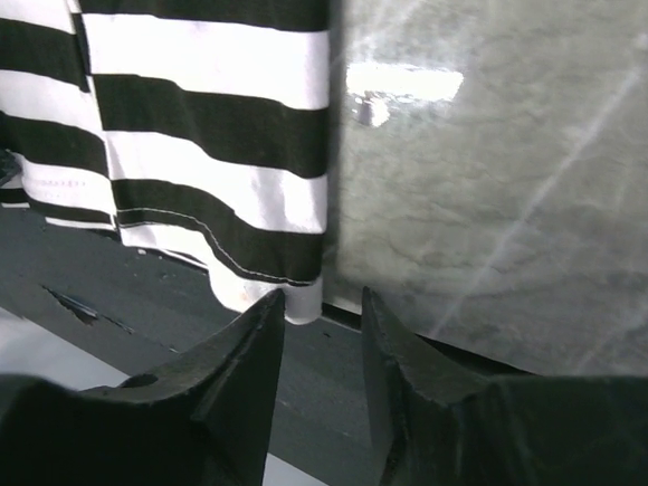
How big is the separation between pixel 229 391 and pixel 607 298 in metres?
0.09

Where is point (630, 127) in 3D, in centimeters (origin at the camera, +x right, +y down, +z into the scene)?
(6.2, -2.3, 8.6)

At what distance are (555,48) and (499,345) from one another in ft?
0.27

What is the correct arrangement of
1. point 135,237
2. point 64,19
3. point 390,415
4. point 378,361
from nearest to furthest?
1. point 390,415
2. point 378,361
3. point 64,19
4. point 135,237

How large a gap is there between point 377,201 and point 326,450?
0.466 ft

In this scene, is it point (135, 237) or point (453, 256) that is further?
point (135, 237)

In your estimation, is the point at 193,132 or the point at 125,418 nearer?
the point at 125,418

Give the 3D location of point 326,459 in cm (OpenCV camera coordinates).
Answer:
(0.1, 10.8, 21.7)

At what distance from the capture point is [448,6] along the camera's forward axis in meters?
0.09

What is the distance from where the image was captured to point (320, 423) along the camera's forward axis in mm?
204

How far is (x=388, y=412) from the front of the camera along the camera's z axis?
0.248 ft

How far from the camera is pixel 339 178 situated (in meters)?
0.13

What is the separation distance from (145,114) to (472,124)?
0.356 feet

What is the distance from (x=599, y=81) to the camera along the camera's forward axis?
85 mm

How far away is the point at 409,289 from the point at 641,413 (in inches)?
4.22

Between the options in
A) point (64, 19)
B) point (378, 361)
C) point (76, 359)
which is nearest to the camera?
point (378, 361)

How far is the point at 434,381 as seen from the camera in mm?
74

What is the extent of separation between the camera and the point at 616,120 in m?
0.09

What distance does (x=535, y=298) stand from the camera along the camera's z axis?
0.12 m

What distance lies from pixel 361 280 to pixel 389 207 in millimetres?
32

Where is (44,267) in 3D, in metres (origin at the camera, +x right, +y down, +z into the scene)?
(-0.182, 0.016, 0.288)

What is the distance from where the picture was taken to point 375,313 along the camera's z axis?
11.8 centimetres

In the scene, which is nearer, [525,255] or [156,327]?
[525,255]
